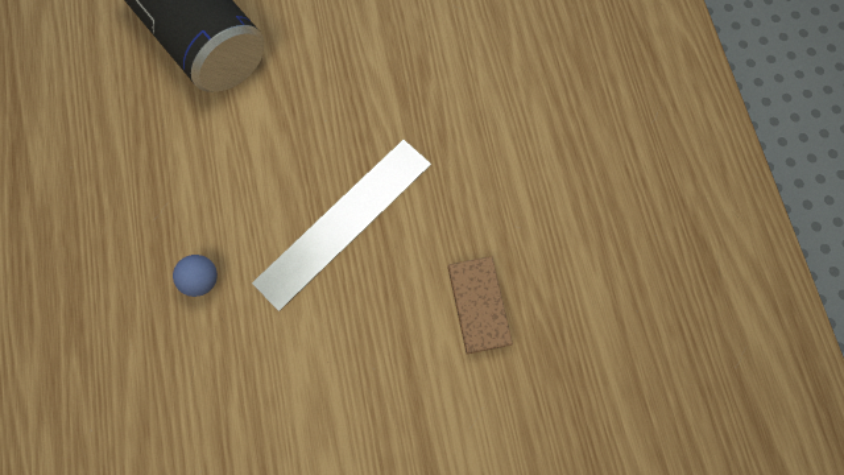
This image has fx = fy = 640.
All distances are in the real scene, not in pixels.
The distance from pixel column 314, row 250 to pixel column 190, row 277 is 91 mm.
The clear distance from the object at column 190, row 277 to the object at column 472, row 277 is 172 mm.
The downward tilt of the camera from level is 74°.
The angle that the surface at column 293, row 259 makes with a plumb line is 90°.
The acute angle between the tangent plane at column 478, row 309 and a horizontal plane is 0°.
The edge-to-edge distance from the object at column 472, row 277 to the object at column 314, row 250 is 68 mm.
